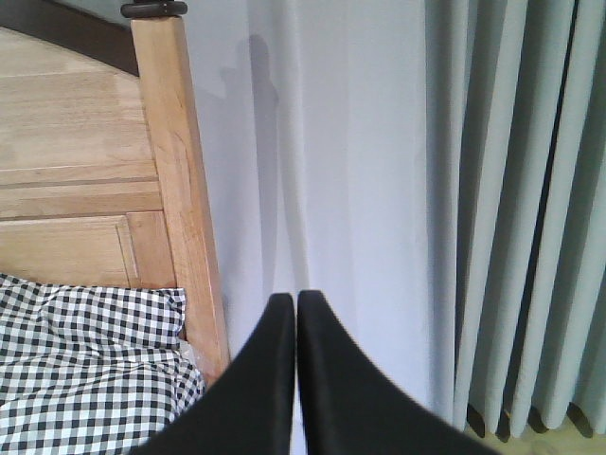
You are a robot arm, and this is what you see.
Not the pixel distance, the real one: how far is the spot at column 340, row 83 from the bedside at column 175, row 181? (in mm) 320 mm
Please determine whether the spot at column 231, row 149 is closer to the camera than the bedside at column 175, row 181. (yes/no) no
I need to know: is the spot at column 440, row 24 nearer the camera than the spot at column 320, row 325 is? (yes/no) no
How far into the scene is the spot at column 340, row 83, counting from the camera? (in mm) 800 mm
Along the viewing direction, how far away is the spot at column 218, row 208? (in mm) 880 mm
depth from camera for the spot at column 249, row 236
(in mm) 901 mm
I want to know how far the spot at column 50, row 409 is from the camera. (in mm) 622 mm
